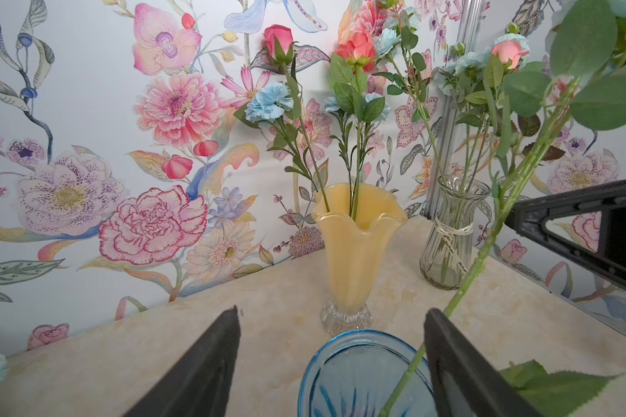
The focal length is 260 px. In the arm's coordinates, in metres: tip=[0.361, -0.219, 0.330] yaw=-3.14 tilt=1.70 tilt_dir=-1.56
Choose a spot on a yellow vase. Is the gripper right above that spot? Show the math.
Yellow vase: pixel (357, 248)
Spot straight below the gripper: below the picture
Error right in the picture ≈ 0.040 m
Error up in the picture ≈ 0.236 m
Picture right, in the arm's axes = (cos(yaw), sin(yaw)) = (cos(-3.14), sin(-3.14)) = (-1.000, -0.002)
Picture up, in the arm's axes = (-sin(yaw), cos(yaw)) = (0.002, -1.000)
Move = error right × picture right + error up × picture up = 0.040 × (-1.000, -0.002) + 0.236 × (0.002, -1.000) = (-0.040, -0.236) m
New position = tip + move = (0.361, -0.219) + (-0.040, -0.236) = (0.321, -0.455) m
Length of the move = √((-0.040)² + (-0.236)²) = 0.239 m
Lined up (within 0.02 m)? 0.239 ≥ 0.02, so no
